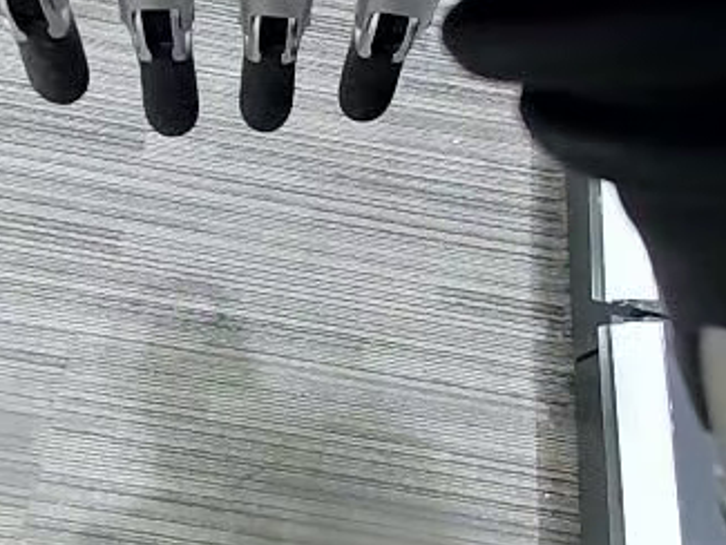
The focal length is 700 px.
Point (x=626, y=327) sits 0.507 m from the camera.
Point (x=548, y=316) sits 0.650 m from the camera.
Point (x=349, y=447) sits 0.579 m from the camera.
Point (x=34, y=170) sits 0.593 m from the camera.
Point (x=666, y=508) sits 0.471 m from the camera.
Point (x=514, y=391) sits 0.622 m from the camera.
